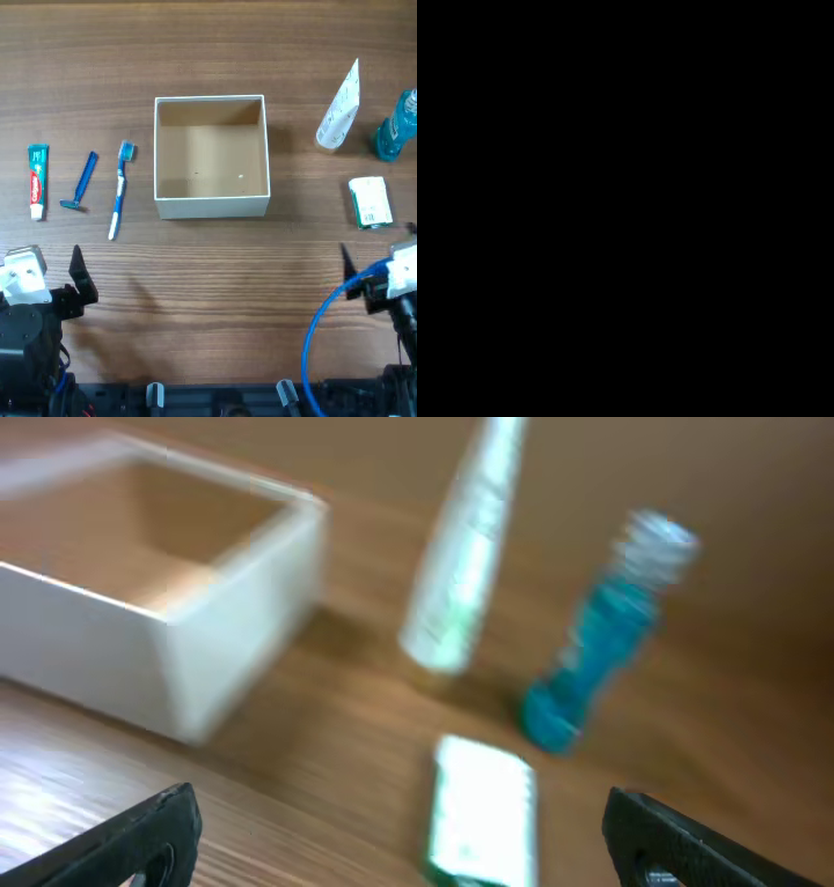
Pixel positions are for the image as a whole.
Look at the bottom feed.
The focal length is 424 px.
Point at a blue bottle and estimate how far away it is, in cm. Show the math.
Pixel: (594, 652)
Edges: (578, 617), (635, 651)
Apparent size = sqrt((635 - 578)^2 + (651 - 617)^2) = 66 px
Real size ≈ 4.1 cm
Distance from the camera = focal length * real size / apparent size = 424 * 4.1 / 66 = 26.3 cm
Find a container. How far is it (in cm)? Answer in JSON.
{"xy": [223, 665], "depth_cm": 27.0}
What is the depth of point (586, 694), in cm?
29.1
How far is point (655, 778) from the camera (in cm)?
32.5
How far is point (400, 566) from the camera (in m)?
0.471
